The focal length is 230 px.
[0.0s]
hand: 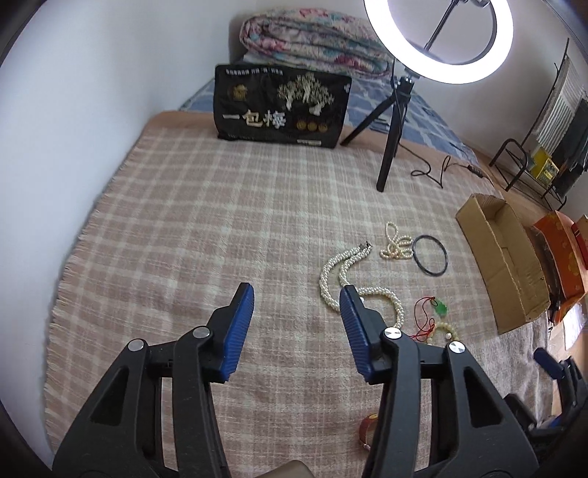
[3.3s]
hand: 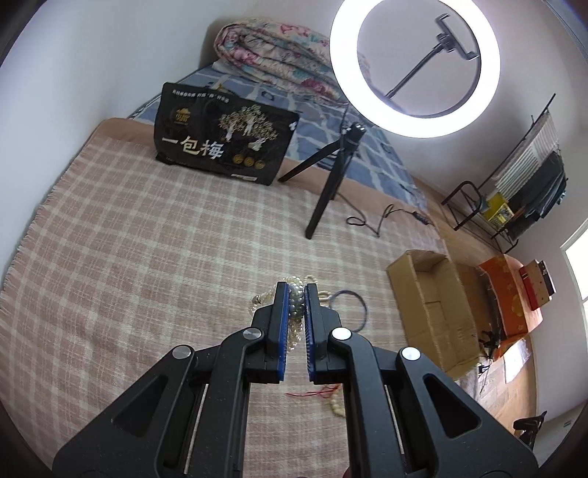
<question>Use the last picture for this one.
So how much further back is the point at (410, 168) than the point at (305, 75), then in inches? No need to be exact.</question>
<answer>37</answer>
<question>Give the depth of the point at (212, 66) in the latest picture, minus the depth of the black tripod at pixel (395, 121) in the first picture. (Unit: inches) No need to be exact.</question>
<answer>17</answer>
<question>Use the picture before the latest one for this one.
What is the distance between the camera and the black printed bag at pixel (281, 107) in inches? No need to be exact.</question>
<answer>14</answer>
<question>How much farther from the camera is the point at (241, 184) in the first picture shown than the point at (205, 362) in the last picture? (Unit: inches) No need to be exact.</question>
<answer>10</answer>
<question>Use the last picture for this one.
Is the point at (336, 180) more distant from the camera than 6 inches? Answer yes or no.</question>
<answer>Yes</answer>
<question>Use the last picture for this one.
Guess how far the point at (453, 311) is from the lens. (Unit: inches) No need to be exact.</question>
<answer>15</answer>
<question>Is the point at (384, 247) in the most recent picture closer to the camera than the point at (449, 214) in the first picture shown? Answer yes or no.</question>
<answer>No</answer>
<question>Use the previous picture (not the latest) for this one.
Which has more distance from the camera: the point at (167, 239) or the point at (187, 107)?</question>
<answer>point at (187, 107)</answer>
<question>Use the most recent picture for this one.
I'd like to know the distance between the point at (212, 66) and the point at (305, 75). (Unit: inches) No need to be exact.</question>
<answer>16</answer>
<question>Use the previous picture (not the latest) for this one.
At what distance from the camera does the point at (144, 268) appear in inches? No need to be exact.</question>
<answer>9</answer>
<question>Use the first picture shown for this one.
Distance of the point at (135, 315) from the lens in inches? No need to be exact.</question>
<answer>8</answer>
